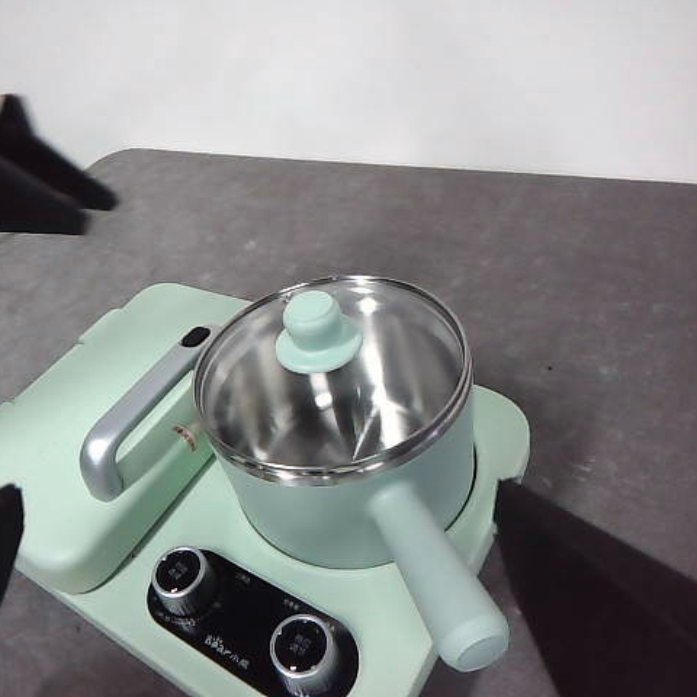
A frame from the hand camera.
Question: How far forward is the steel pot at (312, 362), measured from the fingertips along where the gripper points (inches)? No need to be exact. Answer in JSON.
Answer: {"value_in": 8}

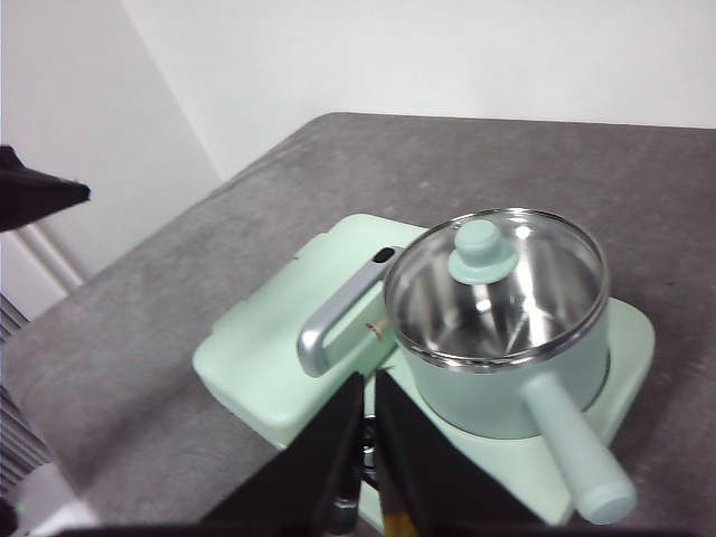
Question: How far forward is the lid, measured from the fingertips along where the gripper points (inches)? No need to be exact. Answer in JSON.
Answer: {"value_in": 10}

